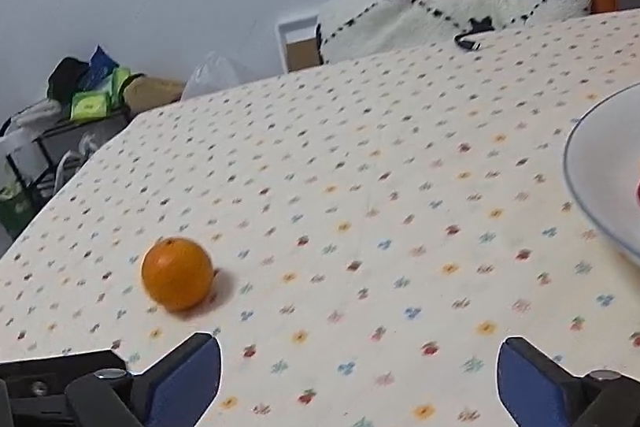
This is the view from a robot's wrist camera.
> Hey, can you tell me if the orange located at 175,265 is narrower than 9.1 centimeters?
Yep
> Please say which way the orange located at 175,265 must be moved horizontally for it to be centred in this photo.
right
